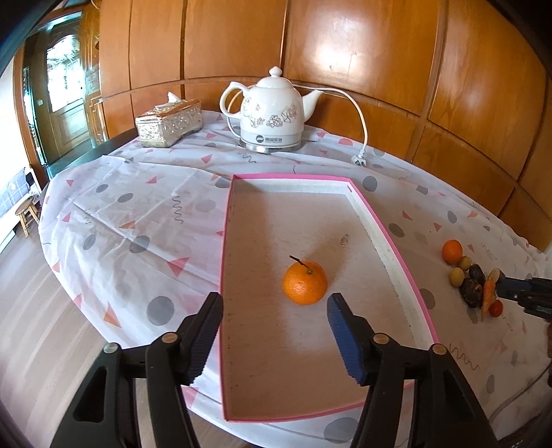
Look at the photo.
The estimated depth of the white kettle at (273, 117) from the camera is 38.1 cm.
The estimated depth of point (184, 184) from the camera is 32.8 cm.
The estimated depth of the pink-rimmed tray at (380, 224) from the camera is 24.7 cm.
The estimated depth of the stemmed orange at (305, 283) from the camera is 17.4 cm.
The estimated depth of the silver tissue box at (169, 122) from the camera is 42.5 cm.
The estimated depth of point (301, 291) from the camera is 17.4 cm.
